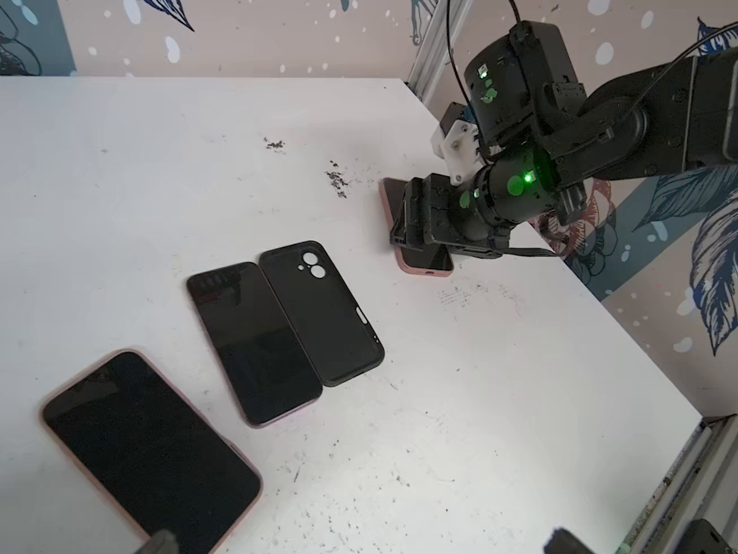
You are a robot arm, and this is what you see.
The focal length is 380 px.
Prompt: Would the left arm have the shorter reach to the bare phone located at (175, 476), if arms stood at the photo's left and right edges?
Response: yes

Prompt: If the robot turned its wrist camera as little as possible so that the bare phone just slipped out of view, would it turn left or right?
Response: right

